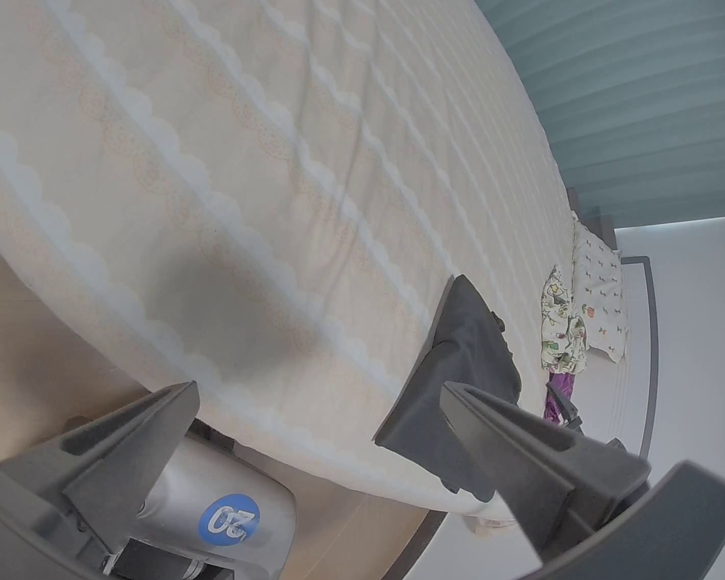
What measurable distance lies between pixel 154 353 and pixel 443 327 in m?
0.242

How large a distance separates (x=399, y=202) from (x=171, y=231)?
19.2cm

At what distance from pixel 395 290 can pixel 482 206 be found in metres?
0.243

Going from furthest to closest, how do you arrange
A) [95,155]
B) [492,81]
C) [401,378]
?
[492,81] → [401,378] → [95,155]

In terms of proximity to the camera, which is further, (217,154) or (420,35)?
(420,35)

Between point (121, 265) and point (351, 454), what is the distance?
0.218 meters

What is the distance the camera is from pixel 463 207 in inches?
13.01

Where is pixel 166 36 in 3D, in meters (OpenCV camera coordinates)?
(-0.121, -0.164, 0.094)

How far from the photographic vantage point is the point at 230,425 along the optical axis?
0.497ft

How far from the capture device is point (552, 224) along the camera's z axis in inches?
31.62

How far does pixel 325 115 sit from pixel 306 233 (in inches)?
4.01

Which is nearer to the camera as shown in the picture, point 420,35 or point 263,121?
point 263,121

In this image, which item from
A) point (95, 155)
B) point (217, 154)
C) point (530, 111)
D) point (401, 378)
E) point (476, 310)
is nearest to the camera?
point (95, 155)

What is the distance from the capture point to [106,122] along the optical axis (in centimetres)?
8.3

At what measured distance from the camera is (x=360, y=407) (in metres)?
0.210

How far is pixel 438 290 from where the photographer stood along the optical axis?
0.934 feet

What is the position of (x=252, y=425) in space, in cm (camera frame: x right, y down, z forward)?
(-6.9, 9.1, 15.6)

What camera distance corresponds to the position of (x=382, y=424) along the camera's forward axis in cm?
22.8

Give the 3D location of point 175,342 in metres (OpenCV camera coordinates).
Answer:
(-0.100, 0.031, 0.121)

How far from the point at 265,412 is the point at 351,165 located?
194mm

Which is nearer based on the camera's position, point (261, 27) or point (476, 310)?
point (261, 27)

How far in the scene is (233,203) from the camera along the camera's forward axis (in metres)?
0.139

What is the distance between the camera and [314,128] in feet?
0.577
